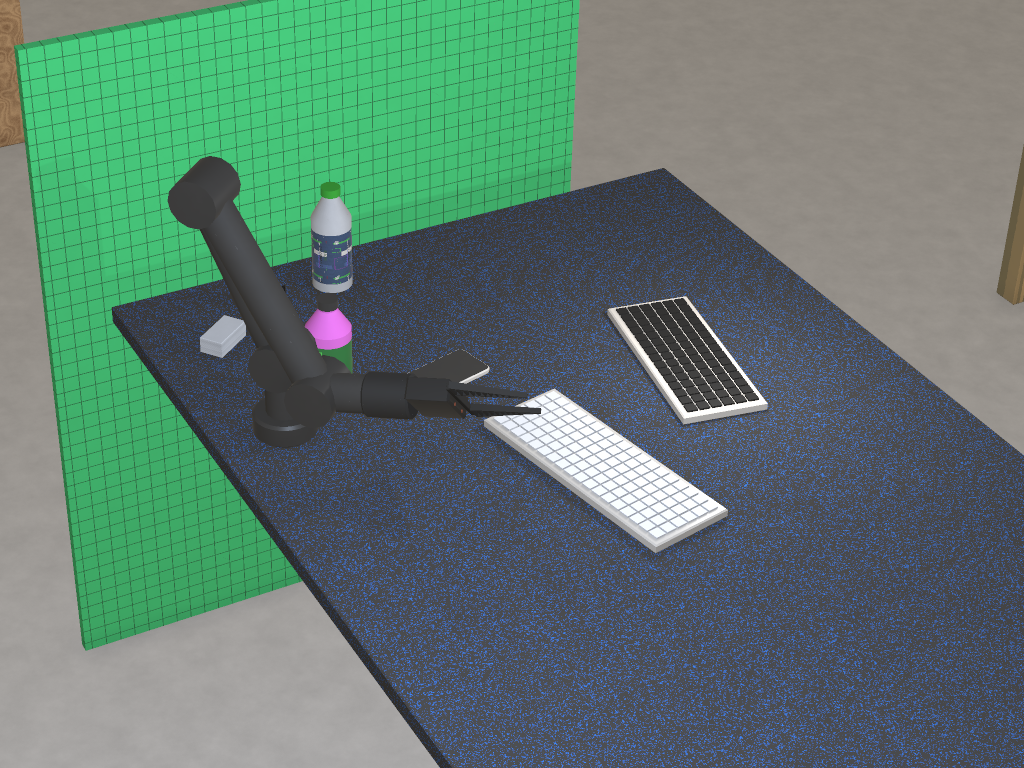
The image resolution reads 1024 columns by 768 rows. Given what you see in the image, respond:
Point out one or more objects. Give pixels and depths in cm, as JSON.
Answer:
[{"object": "keyboard", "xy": [686, 360], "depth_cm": 311.2}]

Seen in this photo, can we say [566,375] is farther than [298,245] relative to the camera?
No

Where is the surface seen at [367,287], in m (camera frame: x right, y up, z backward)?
(-0.224, 0.150, -3.287)

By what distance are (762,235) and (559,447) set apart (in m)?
2.50

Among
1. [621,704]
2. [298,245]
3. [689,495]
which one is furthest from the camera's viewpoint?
[298,245]

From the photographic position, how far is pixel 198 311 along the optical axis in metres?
3.22

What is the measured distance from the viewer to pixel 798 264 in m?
5.21

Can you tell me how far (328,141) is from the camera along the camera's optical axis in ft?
11.99

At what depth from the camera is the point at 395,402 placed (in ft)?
9.26

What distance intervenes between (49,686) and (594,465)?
145.1 centimetres

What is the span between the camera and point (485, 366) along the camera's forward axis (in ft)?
10.17

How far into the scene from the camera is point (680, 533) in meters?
2.78

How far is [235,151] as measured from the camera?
11.715 ft

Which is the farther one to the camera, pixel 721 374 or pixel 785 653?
pixel 721 374

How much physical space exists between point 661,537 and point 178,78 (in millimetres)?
1218

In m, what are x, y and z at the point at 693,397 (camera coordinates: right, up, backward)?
(0.260, -0.019, -3.034)

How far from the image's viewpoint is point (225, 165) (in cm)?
279.6

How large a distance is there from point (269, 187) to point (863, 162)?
243.9cm
